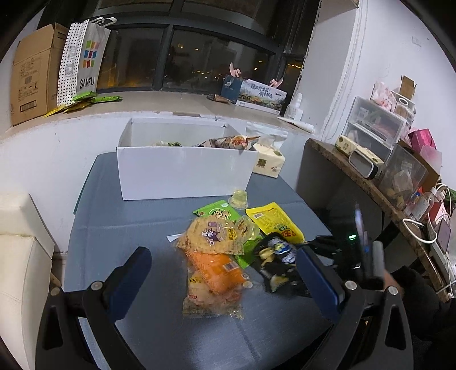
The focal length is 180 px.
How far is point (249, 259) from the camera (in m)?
0.27
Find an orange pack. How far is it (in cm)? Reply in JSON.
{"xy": [219, 270], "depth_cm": 22.1}
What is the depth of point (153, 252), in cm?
24.9
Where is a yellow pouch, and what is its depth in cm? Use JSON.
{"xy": [274, 221], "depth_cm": 35.3}
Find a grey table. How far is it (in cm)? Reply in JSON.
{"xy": [120, 250], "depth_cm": 23.3}
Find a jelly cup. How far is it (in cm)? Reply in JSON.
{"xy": [239, 197], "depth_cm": 38.0}
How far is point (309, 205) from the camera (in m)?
1.13
